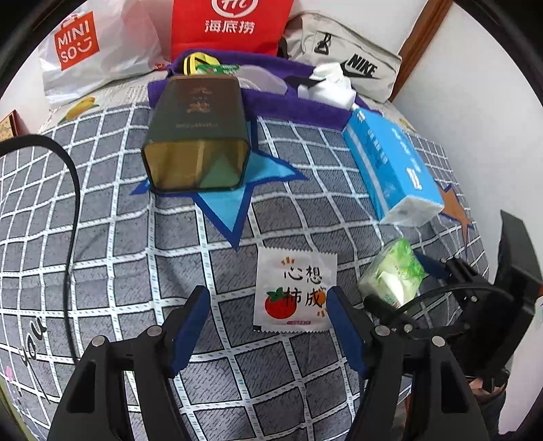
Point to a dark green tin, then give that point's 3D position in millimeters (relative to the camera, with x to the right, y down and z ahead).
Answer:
[197, 135], at (-48, -67, 123)

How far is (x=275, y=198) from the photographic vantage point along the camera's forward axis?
185 mm

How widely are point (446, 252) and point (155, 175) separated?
352 millimetres

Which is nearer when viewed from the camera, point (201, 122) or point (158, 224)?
point (201, 122)

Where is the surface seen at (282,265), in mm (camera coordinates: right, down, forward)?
(11, 22, 154)

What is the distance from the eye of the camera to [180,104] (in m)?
0.134

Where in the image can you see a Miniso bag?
[88, 47]

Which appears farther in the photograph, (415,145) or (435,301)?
(415,145)

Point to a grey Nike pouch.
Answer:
[343,61]

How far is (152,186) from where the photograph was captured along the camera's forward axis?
154 mm

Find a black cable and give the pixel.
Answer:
[76,217]

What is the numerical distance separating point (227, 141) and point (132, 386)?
190 mm

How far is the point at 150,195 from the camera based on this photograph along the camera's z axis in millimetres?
155

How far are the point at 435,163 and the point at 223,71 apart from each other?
1.588 feet

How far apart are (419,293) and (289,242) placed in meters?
0.171

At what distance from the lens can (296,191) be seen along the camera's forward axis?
19.9 centimetres

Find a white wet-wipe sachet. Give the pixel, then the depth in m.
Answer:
[294,292], 0.147 m

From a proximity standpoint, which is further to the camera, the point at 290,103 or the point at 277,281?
the point at 290,103

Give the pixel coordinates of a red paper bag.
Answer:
(230, 24)

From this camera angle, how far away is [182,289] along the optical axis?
0.134 meters

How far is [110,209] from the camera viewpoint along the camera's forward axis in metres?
0.145

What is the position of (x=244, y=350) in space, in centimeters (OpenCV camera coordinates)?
(-1.6, 8.0, 12.8)

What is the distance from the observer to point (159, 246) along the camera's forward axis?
0.468 ft
